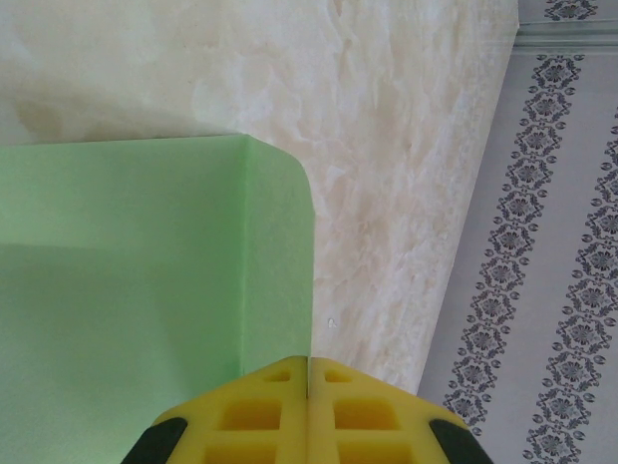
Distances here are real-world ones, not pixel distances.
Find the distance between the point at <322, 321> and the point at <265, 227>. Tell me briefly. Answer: roughly 107 mm
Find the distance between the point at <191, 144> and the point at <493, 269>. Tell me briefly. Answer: roughly 656 mm
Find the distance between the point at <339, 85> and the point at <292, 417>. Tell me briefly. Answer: roughly 172 mm
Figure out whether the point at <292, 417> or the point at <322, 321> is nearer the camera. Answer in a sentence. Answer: It's the point at <292, 417>.
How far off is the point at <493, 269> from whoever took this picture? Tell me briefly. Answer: Close to 670 mm.
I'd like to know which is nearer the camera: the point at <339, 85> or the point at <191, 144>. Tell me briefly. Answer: the point at <191, 144>
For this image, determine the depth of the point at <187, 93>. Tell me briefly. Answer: Close to 122 mm.
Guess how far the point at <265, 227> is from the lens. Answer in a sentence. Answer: The depth is 166 mm.
